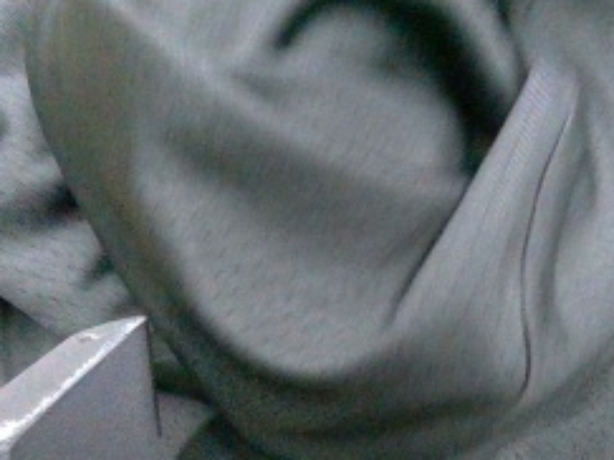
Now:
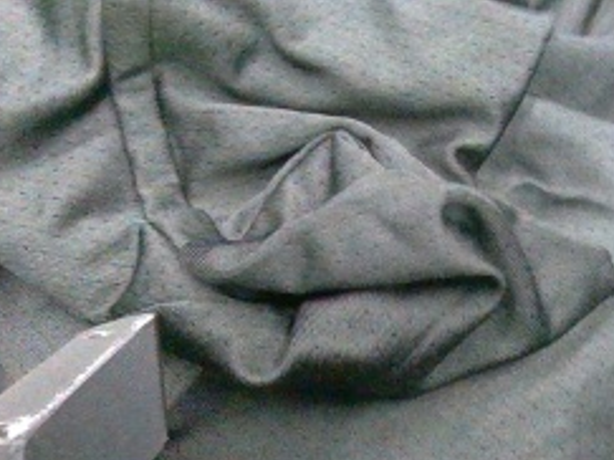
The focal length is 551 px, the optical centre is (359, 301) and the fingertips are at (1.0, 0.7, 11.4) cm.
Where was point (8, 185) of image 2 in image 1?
[40, 244]
